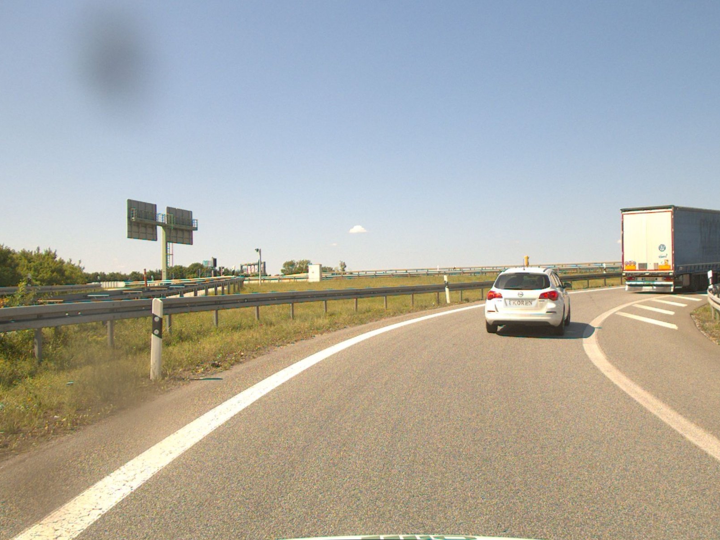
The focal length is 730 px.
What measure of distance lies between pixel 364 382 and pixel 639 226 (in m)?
28.5

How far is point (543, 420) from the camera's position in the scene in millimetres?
7567

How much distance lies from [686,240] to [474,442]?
3218cm

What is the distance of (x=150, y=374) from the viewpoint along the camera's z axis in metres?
9.64

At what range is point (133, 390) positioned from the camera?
8575 mm

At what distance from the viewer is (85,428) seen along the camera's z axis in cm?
693

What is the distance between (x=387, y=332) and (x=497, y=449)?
34.7 feet

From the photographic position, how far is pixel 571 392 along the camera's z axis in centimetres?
938

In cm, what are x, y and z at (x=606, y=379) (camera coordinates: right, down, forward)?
(357, 151, 1041)

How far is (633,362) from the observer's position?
12338mm

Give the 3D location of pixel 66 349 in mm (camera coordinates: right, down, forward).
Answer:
(-4614, 1196, 11583)

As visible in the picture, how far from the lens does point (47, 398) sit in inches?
319

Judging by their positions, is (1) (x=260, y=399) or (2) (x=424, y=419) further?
(1) (x=260, y=399)

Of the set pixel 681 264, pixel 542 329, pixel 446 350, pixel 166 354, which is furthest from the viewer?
pixel 681 264

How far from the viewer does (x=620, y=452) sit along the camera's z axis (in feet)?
20.6

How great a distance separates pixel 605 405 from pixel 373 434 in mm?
3272

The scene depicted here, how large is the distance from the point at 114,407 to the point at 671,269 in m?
30.8

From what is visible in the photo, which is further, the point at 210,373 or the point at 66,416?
the point at 210,373

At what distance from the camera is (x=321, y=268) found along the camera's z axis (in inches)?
2940

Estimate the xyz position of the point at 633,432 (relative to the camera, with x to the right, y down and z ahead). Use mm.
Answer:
(2701, 1527, 7122)

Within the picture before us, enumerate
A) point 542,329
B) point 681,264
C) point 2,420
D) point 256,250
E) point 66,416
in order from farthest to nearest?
point 256,250
point 681,264
point 542,329
point 66,416
point 2,420

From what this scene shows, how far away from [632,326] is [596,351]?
6746 mm

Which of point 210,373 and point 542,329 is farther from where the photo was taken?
point 542,329
